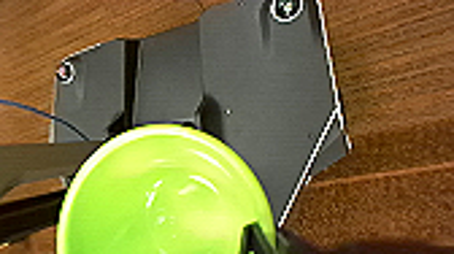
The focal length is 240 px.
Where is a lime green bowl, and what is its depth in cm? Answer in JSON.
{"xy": [166, 195], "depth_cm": 16.2}
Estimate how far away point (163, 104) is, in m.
0.54
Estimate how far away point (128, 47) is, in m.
0.57
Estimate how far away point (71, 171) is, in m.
0.27
